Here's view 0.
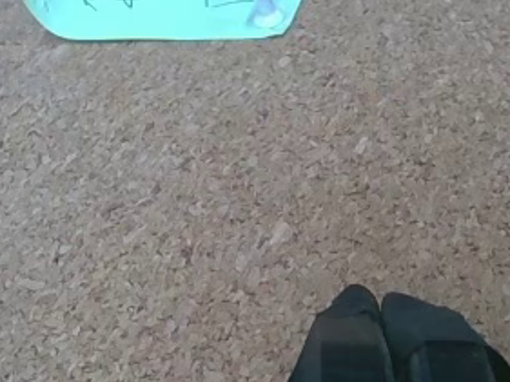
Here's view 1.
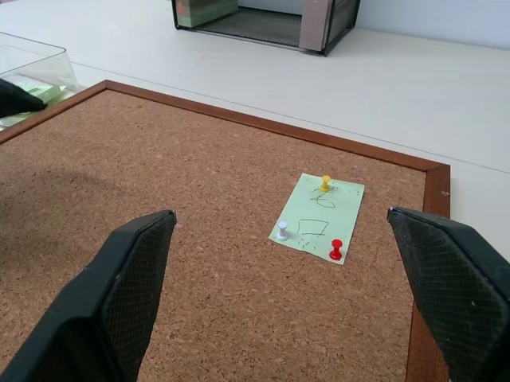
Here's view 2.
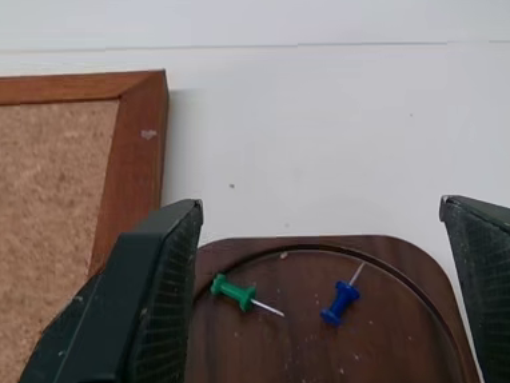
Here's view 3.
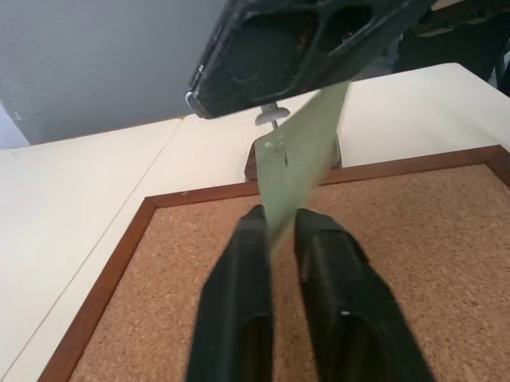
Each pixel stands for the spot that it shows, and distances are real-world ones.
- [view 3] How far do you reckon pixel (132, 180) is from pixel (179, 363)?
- 25.1 centimeters
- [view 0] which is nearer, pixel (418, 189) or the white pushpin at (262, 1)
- Pixel (418, 189)
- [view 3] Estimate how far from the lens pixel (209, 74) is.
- 5.7 centimeters
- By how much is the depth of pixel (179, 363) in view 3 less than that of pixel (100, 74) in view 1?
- 28.4 centimeters
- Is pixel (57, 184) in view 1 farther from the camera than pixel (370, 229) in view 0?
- Yes
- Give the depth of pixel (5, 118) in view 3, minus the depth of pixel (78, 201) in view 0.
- 50.0 centimeters
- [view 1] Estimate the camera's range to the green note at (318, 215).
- 22.3 centimeters
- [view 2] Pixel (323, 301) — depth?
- 16.4 centimeters
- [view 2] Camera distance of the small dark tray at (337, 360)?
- 15.2 centimeters
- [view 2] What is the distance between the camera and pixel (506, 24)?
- 28.7 centimeters
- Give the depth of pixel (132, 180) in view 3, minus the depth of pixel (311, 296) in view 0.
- 24.7 centimeters
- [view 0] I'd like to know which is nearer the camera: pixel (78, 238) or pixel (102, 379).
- Pixel (102, 379)
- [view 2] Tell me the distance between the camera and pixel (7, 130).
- 21.1 centimeters
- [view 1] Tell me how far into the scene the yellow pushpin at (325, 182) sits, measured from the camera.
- 24.1 centimeters
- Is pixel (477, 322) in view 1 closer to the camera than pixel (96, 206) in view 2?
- Yes
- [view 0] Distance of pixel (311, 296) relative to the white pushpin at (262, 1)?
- 9.1 centimeters
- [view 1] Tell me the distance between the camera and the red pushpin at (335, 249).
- 19.2 centimeters
